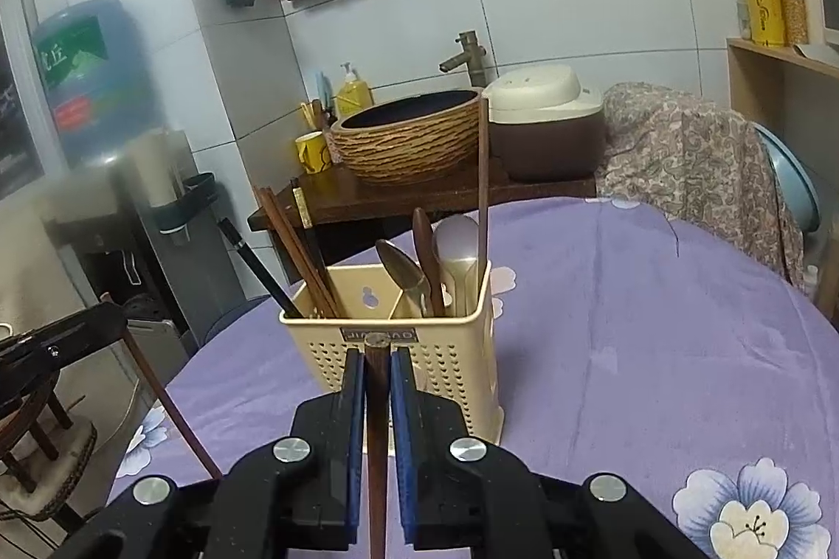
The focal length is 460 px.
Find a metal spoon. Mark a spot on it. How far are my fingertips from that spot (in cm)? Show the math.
Where the fingertips would meet: pixel (380, 371), depth ≈ 12.9 cm
Metal spoon: pixel (401, 268), depth ≈ 32.2 cm
Forward = object depth - fingertip depth = 32.2 - 12.9 = 19.3 cm
Right of the fingertips ≈ 1.7 cm
Down from the fingertips ≈ -2.1 cm
Straight-line distance = sqrt(forward^2 + right^2 + down^2) = sqrt(19.3^2 + 1.7^2 + (-2.1)^2) = 19.5 cm
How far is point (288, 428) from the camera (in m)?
0.420
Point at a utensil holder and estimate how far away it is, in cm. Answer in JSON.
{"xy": [454, 361], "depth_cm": 28.1}
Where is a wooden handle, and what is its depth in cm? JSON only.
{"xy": [421, 231], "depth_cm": 31.2}
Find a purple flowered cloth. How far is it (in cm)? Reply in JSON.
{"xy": [655, 358], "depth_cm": 36.0}
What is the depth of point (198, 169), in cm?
113.8
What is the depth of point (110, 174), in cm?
87.5
